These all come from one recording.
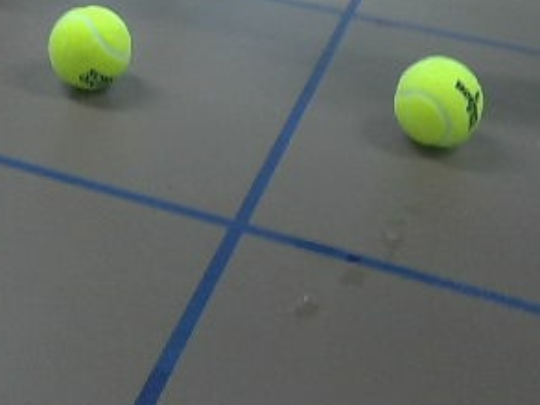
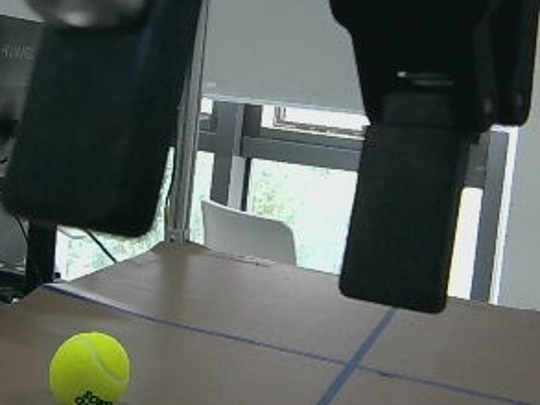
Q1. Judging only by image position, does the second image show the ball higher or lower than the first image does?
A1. lower

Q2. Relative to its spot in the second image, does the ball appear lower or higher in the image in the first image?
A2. higher

